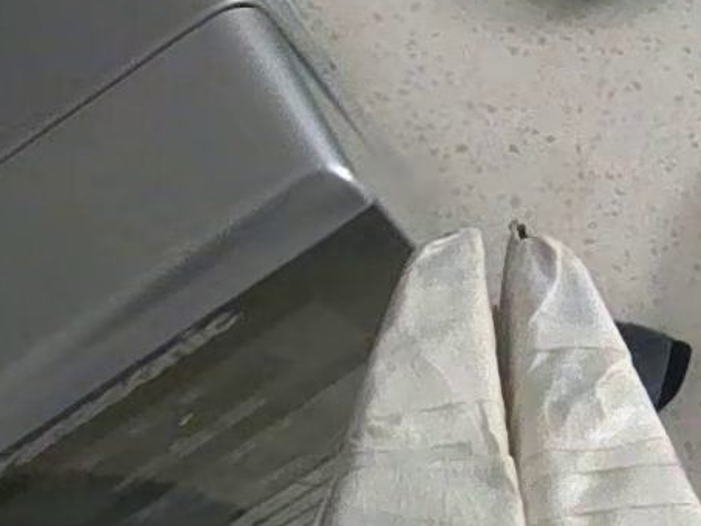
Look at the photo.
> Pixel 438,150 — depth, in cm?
around 42.9 centimetres
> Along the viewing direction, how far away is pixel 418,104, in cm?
around 43.8 centimetres
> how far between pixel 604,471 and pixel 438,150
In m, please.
around 0.343 metres
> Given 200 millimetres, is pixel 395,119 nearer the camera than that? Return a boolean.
false
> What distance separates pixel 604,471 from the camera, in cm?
around 9.3 centimetres
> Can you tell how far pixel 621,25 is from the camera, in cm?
around 42.2 centimetres
